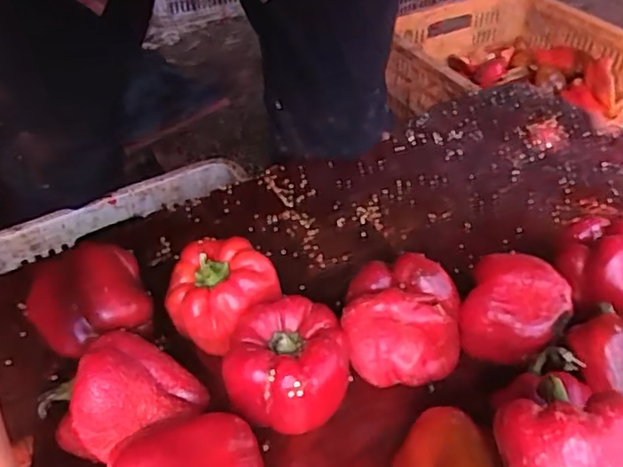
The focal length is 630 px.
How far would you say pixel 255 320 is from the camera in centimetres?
45.0

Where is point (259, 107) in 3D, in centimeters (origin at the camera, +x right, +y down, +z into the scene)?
(-12.7, -30.6, 153.0)

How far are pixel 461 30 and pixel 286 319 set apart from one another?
947mm

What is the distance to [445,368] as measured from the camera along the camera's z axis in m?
0.457

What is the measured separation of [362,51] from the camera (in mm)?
625

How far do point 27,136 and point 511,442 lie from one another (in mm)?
529

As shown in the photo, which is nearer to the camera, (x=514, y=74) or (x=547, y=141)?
(x=547, y=141)

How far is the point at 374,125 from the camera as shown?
686mm

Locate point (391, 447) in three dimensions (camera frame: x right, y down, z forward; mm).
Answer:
(58, 153, 449)

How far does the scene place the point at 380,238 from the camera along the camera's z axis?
1.987 feet

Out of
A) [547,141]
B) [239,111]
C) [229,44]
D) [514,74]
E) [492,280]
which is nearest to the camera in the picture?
[492,280]

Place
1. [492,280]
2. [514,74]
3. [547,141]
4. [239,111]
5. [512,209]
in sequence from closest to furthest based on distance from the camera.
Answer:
[492,280]
[512,209]
[547,141]
[514,74]
[239,111]

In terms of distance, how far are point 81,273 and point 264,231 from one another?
199 mm

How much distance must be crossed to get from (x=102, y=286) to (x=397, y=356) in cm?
22.2

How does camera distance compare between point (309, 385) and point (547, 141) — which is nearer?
point (309, 385)

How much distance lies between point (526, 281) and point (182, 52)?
1.455 metres

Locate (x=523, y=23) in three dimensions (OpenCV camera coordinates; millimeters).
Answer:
(420, -416, 1244)

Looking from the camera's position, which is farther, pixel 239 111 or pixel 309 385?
pixel 239 111

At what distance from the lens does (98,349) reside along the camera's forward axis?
416 mm

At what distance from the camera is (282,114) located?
690 millimetres

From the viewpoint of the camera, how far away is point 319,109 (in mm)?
638

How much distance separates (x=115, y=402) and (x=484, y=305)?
26.1 cm

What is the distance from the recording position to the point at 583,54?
110.2cm
